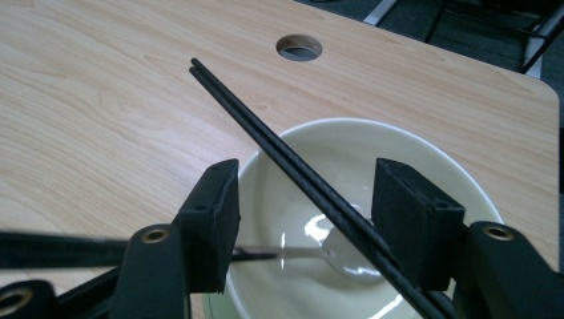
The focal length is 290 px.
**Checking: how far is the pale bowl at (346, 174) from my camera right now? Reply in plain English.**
17.1 cm or so.

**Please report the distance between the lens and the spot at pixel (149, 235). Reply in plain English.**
6.5 cm.

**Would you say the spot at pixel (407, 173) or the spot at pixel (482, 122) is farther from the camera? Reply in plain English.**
The spot at pixel (482, 122) is further.

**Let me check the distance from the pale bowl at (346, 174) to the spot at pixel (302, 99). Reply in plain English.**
Close to 11.4 cm.

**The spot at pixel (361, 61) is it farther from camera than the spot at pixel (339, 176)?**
yes

